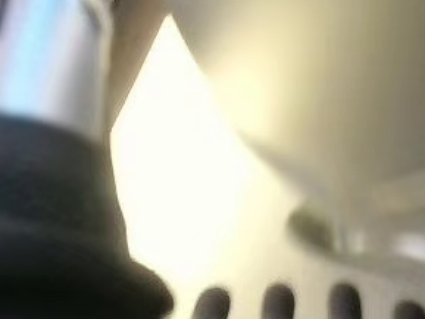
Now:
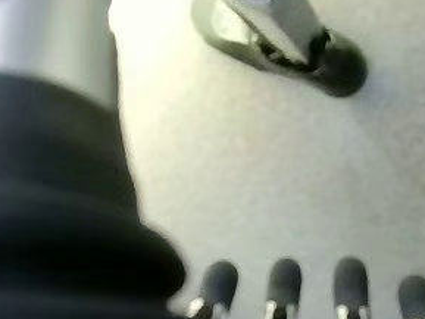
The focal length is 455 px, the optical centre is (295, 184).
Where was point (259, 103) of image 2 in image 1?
[319, 263]
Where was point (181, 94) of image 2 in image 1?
[263, 270]
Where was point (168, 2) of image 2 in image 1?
[243, 210]
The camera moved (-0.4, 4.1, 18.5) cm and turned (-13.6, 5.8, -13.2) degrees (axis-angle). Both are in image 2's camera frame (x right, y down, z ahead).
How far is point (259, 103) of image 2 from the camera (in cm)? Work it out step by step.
Same point in image 1: (319, 263)
Lens distortion: small
Without the rotation = (319, 263) rotated by (13.6, -5.8, 13.2) degrees = (267, 153)
Parallax in y = 153 - 103 = 50 px
Pixels from centre = 153 - 184 = -31 px
Depth = (focal length * move down - pixels from centre * move ahead) / parallax = (455 * 4.1 - (-31) * 18.5) / 50 = (1865.5 - (-573.5)) / 50 = 2439 / 50 = 48.8 cm
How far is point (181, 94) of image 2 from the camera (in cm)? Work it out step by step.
Same point in image 1: (263, 270)
Lens distortion: small
Without the rotation = (263, 270) rotated by (13.6, -5.8, 13.2) degrees = (211, 147)
Parallax in y = 147 - 94 = 53 px
Pixels from centre = 147 - 184 = -37 px
Depth = (focal length * move down - pixels from centre * move ahead) / parallax = (455 * 4.1 - (-37) * 18.5) / 53 = (1865.5 - (-684.5)) / 53 = 2550 / 53 = 48.1 cm
